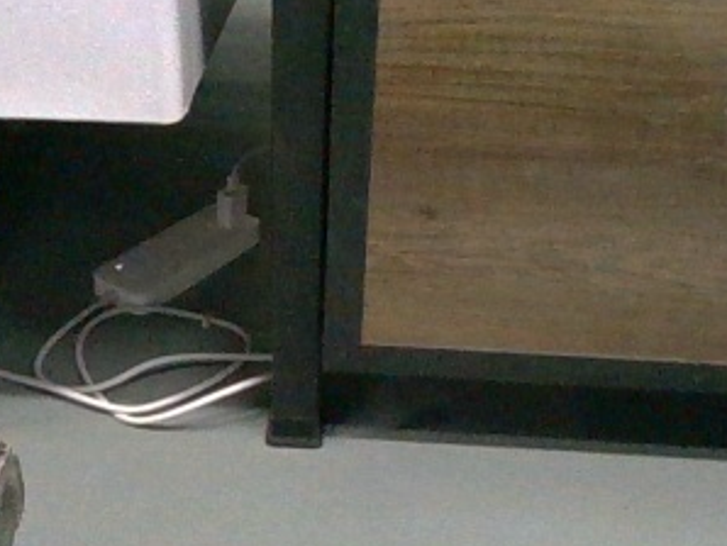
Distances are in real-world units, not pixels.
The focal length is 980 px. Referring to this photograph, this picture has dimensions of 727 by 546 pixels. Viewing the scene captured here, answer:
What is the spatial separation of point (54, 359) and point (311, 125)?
1.324ft

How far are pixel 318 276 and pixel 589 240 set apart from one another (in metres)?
0.21

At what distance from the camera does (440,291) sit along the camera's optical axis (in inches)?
31.48

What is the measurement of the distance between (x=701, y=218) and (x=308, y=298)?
31.2 centimetres

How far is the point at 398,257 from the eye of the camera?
0.79 metres

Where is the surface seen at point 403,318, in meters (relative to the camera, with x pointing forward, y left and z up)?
(0.810, -0.033, -0.037)

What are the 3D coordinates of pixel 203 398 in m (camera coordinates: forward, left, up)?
(0.898, 0.149, -0.117)

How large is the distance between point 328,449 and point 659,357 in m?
0.29

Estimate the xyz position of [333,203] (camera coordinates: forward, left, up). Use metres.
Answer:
(0.739, 0.024, 0.053)

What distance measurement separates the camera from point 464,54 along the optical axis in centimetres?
68.9

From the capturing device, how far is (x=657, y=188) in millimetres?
742

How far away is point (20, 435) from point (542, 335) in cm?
47.8

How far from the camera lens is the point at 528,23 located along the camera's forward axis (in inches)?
26.60

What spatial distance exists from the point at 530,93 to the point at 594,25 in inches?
2.50

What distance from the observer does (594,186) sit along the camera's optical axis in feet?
2.44

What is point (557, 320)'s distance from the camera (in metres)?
0.81

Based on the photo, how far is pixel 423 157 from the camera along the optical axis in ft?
2.41

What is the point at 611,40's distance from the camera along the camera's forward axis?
0.68 meters
